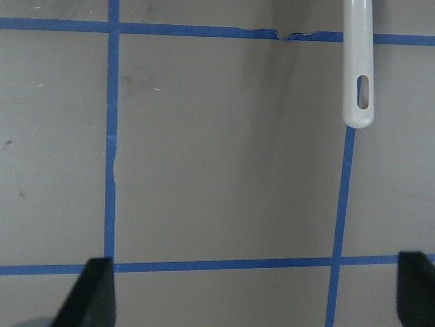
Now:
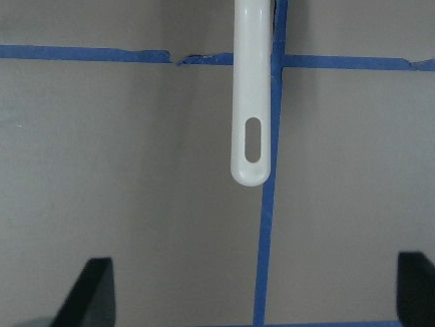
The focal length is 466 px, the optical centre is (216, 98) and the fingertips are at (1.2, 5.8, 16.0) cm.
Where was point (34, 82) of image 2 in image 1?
[170, 54]
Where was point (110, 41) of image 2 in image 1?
[232, 21]
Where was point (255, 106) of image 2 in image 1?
[364, 67]
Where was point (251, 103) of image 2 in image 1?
[360, 65]
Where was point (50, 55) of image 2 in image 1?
[184, 32]
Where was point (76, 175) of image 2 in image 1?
[199, 130]
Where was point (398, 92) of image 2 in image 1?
out of view
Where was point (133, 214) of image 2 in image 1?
[242, 163]
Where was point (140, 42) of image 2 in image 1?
[255, 22]
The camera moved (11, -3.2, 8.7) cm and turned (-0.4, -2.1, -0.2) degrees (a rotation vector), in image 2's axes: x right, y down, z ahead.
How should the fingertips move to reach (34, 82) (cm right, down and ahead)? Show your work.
In image 1: (170, 54)
Lens distortion: small
Corrected for the turn = (170, 54) rotated by (0.4, 2.1, 0.2) degrees = (187, 51)
Disparity in x = 187 - 34 = 153 px
Pixels from centre = 187 - 216 = -29 px
Depth = (focal length * move right - pixels from centre * move ahead) / disparity = (466 * 11 - (-29) * 8.7) / 153 = (5126 - (-252.3)) / 153 = 5378.3 / 153 = 35.2 cm
Right of the camera = (x - centre x) * depth / focal length = (34 - 216) * 35.2 / 466 = -13.7 cm
Down from the camera = (y - centre y) * depth / focal length = (82 - 98) * 35.2 / 466 = -1.2 cm
From the fingertips = (right, down, depth) - fingertips = (-13.7, -1.2, 35.2) - (1.2, 5.8, 16.0) = (-14.9, -7.0, 19.2) cm
Between the fingers? no
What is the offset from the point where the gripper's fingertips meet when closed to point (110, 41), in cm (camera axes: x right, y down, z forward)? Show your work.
In image 1: (232, 21)
Lens distortion: small
Corrected for the turn = (232, 21) rotated by (0.4, 2.1, 0.2) degrees = (249, 18)
Disparity in x = 249 - 110 = 139 px
Pixels from centre = 249 - 216 = 33 px
Depth = (focal length * move right - pixels from centre * move ahead) / disparity = (466 * 11 - 33 * 8.7) / 139 = (5126 - 287.1) / 139 = 4838.9 / 139 = 34.8 cm
Right of the camera = (x - centre x) * depth / focal length = (110 - 216) * 34.8 / 466 = -7.9 cm
Down from the camera = (y - centre y) * depth / focal length = (41 - 98) * 34.8 / 466 = -4.3 cm
From the fingertips = (right, down, depth) - fingertips = (-7.9, -4.3, 34.8) - (1.2, 5.8, 16.0) = (-9.1, -10.1, 18.8) cm
Between the fingers? no
